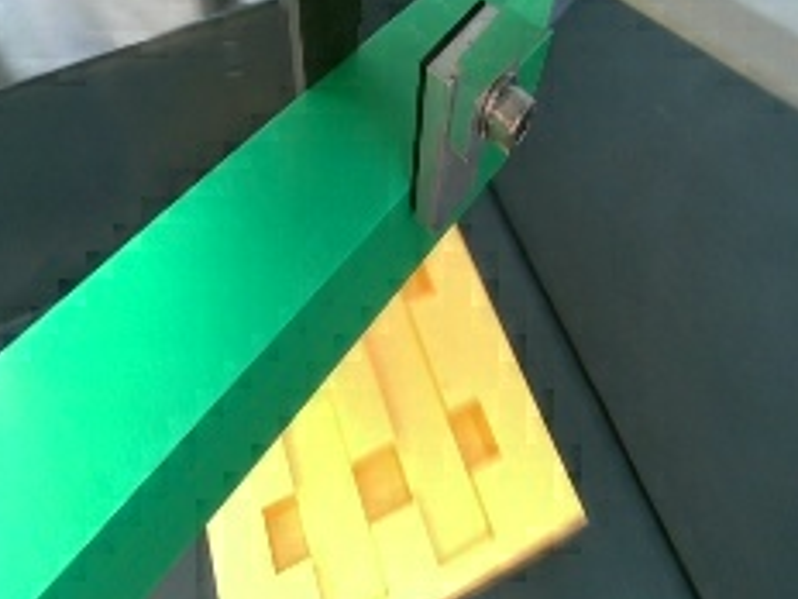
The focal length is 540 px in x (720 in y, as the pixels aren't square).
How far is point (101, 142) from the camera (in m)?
0.419
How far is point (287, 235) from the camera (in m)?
0.134
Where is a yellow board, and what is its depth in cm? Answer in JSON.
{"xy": [428, 466], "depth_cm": 36.5}
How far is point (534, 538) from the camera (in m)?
0.336
